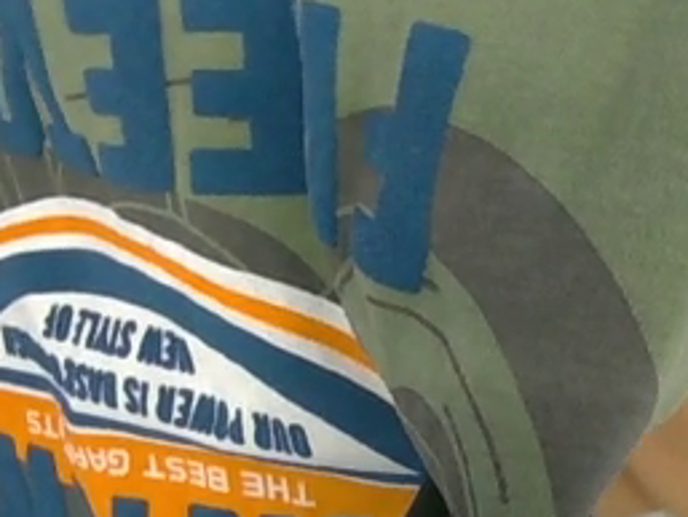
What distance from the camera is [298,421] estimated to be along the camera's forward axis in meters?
0.155

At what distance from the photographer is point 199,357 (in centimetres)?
16.2

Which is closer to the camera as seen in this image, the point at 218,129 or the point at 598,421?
the point at 598,421

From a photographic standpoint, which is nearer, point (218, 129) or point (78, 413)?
point (218, 129)

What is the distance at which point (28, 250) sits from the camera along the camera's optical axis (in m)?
0.184

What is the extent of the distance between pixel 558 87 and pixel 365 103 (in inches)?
0.86

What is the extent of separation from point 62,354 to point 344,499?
0.055 m

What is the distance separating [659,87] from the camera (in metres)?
0.099

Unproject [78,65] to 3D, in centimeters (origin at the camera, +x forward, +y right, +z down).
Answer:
(15.4, -3.5, -2.6)

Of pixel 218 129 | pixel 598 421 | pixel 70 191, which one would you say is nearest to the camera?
pixel 598 421

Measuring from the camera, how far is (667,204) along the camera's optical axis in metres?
0.099

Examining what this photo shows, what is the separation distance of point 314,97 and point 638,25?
39 millimetres

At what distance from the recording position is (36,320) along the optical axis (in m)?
0.185

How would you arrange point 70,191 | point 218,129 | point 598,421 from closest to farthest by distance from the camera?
point 598,421
point 218,129
point 70,191

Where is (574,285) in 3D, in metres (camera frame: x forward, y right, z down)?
(0.101, 0.022, 0.003)

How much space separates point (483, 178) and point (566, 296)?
0.014 m

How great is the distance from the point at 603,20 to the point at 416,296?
0.108 feet

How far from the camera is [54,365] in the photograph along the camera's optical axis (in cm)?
18.3

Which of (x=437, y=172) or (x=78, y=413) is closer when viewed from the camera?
(x=437, y=172)

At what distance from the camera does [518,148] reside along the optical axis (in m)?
0.102

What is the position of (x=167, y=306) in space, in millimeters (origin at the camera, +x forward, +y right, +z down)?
(163, -26, 7)

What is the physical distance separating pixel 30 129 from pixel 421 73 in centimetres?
9.0

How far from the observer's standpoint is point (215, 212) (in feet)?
0.495
